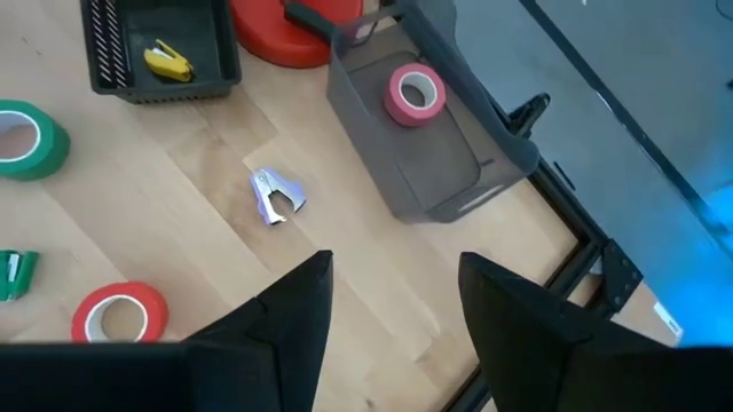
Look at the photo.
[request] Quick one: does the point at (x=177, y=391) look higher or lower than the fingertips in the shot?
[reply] Lower
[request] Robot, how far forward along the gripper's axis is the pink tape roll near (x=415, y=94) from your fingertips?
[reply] 32.9 cm
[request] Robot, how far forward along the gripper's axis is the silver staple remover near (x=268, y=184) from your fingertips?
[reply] 23.6 cm
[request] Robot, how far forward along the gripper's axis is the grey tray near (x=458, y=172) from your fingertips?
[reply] 30.9 cm
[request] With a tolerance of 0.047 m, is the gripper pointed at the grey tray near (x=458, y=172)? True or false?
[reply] False
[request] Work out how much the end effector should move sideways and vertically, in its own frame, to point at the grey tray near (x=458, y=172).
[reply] Right: 9.4 cm; down: 5.8 cm
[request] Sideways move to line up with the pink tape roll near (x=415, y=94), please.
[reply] Right: 4.3 cm
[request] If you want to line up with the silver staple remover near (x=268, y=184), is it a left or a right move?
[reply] Left
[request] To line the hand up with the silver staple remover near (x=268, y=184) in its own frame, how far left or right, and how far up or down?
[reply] Left: 10.1 cm; down: 5.0 cm
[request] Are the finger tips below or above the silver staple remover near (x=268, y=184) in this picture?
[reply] Below
